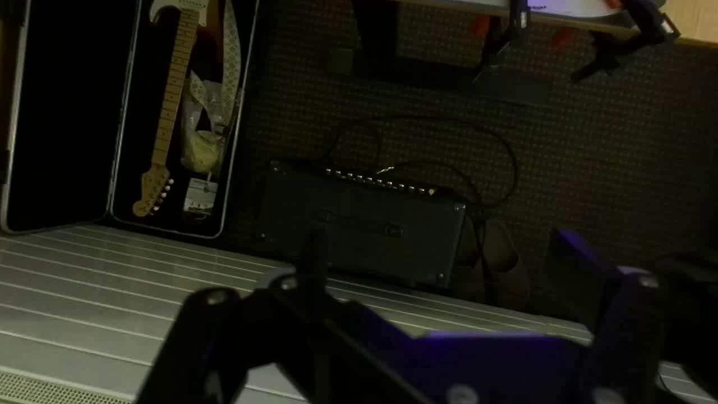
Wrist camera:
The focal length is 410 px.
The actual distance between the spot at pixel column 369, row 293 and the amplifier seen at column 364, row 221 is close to 23.3 cm.
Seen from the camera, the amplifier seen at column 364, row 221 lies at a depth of 97.1 cm.
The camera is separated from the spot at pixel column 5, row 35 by 85.2 cm.
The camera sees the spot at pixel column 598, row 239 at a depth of 126.4 cm.
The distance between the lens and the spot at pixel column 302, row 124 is 128.7 cm.
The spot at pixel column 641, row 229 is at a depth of 125.3 cm.
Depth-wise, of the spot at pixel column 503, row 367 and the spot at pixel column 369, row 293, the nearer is the spot at pixel column 503, row 367.
